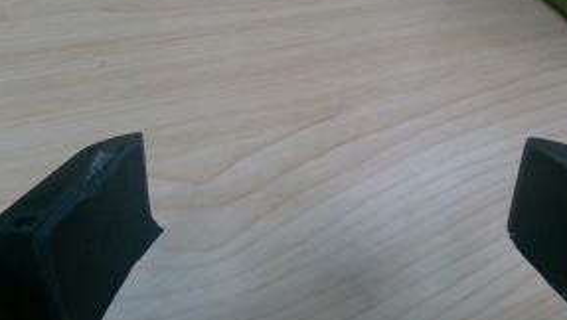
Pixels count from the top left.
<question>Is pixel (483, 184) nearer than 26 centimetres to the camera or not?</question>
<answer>Yep.</answer>
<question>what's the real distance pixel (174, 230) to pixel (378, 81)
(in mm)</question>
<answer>105</answer>
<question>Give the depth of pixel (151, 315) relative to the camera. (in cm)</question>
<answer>12.2</answer>
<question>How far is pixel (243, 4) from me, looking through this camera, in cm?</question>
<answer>20.8</answer>
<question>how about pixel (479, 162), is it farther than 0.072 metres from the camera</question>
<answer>Yep.</answer>
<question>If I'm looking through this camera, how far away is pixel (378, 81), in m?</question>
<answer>0.183</answer>
